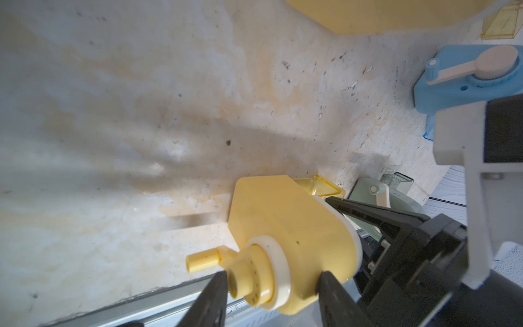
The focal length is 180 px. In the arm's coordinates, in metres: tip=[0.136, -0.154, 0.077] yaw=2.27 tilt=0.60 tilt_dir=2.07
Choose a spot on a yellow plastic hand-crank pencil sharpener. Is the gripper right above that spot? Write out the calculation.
Yellow plastic hand-crank pencil sharpener: at (291, 241)
Where the gripper would land: (264, 272)
Offset right in the picture ≈ 0.017 m
Offset up in the picture ≈ 0.012 m
Picture right, in the arm's axes = (cos(yaw), sin(yaw)) = (cos(2.27), sin(2.27)) = (-0.644, 0.765)
Picture up, in the arm's axes = (-sin(yaw), cos(yaw)) = (-0.765, -0.644)
Move = offset right * picture right + offset up * picture up = 0.017 * (-0.644, 0.765) + 0.012 * (-0.765, -0.644) = (-0.020, 0.005) m
Goal = tip + move = (0.136, -0.154) + (-0.020, 0.005) = (0.116, -0.149) m
Distance to move = sqrt((-0.020)^2 + 0.005^2) = 0.021 m
Lined up (within 0.02 m)? 0.021 >= 0.02, so no
